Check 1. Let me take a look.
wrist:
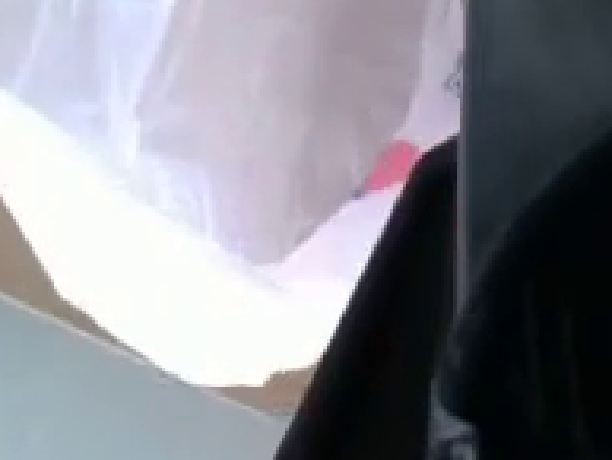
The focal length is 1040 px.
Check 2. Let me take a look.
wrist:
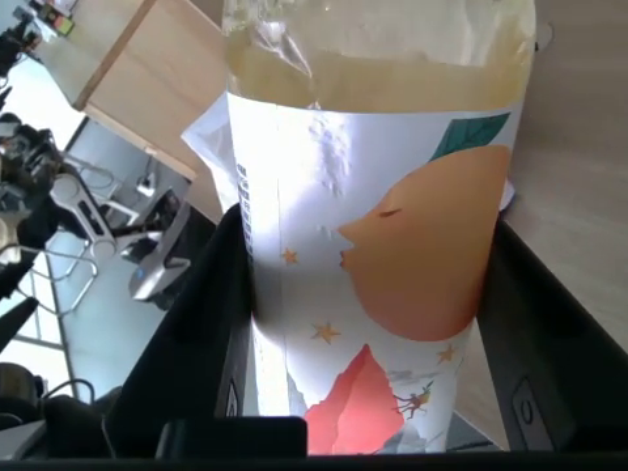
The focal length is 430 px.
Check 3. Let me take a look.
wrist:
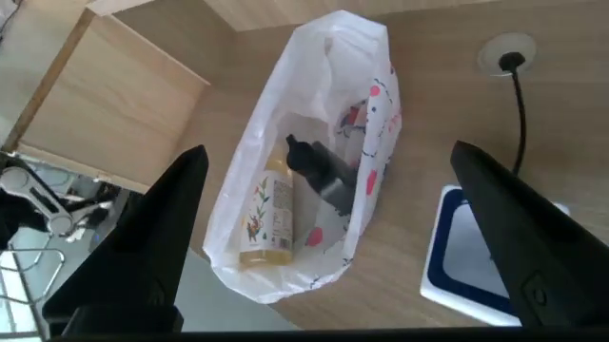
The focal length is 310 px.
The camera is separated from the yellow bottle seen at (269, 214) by 41.0 cm.
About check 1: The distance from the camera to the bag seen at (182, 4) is 43.6 cm.
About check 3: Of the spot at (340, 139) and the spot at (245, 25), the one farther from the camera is the spot at (245, 25).
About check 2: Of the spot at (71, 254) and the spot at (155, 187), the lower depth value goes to the spot at (155, 187).
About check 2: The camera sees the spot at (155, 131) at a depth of 88.1 cm.
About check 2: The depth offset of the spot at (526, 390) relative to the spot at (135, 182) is -310.5 cm.
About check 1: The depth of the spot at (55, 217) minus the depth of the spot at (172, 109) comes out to -8.4 cm.
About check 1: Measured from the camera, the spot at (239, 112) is 46.2 cm away.
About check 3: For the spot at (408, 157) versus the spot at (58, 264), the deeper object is the spot at (58, 264).
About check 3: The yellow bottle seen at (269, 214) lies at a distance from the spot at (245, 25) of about 46.8 cm.
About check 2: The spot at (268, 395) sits 11.7 cm from the camera.
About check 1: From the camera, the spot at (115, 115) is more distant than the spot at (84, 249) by 6.0 cm.
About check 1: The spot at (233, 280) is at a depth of 32.2 cm.
